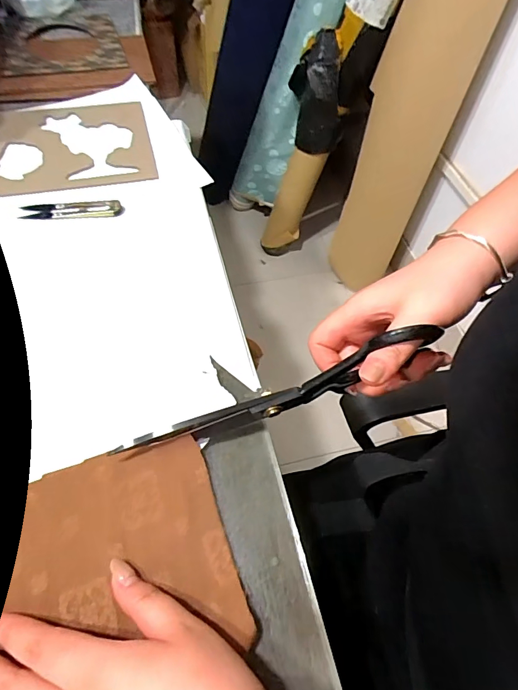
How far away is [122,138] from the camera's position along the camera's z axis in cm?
51.3

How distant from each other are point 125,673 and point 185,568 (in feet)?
0.24

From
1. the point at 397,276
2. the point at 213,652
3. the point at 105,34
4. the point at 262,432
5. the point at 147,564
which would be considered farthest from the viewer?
the point at 105,34

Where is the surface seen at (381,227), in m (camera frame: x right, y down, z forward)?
(0.369, -0.355, 1.272)

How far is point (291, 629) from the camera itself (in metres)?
0.25

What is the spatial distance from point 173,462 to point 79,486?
6.4cm

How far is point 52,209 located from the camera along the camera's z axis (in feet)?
1.44

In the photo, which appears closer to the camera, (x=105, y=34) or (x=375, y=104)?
(x=105, y=34)

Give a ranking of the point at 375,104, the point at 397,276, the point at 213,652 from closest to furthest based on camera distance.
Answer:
the point at 213,652 < the point at 397,276 < the point at 375,104

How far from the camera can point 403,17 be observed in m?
0.87

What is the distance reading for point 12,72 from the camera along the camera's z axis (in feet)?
1.89

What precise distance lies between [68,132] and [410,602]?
607 mm

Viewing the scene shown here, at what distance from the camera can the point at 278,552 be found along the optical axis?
11.01 inches

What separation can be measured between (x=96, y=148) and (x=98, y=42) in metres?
0.28

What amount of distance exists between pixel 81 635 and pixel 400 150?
4.043 feet

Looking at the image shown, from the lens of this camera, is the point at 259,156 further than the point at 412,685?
Yes

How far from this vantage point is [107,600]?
0.25m

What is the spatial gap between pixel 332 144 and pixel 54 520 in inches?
46.95

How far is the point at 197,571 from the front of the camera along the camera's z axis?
0.27 m

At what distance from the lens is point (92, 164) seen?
483mm

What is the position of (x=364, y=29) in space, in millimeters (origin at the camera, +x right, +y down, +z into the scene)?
(229, -686, 918)

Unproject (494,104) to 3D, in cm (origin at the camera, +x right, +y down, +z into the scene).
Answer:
(53.0, -54.1, 95.3)

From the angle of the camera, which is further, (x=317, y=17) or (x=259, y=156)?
(x=259, y=156)
